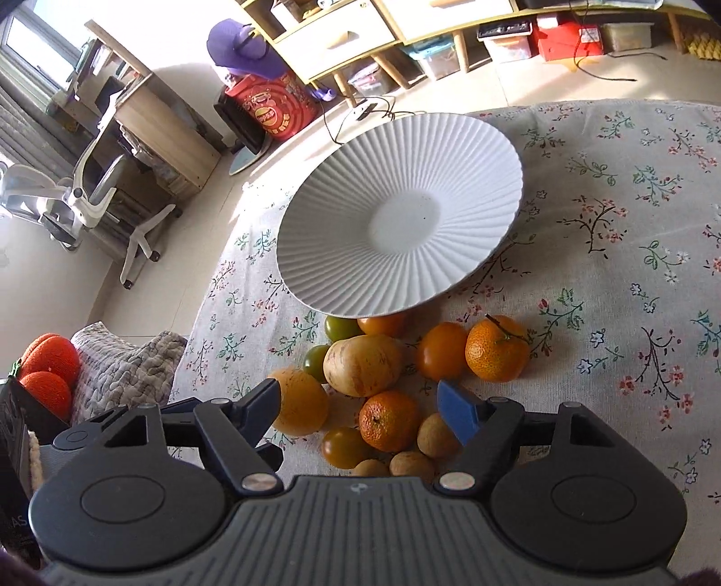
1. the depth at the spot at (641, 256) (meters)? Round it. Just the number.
0.16
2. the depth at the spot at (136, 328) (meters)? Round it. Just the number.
1.33
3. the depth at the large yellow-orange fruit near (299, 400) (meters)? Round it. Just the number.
0.21
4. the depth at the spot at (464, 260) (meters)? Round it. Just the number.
0.19
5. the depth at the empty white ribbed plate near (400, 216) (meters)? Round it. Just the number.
0.28
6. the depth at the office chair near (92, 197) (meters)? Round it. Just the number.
1.19
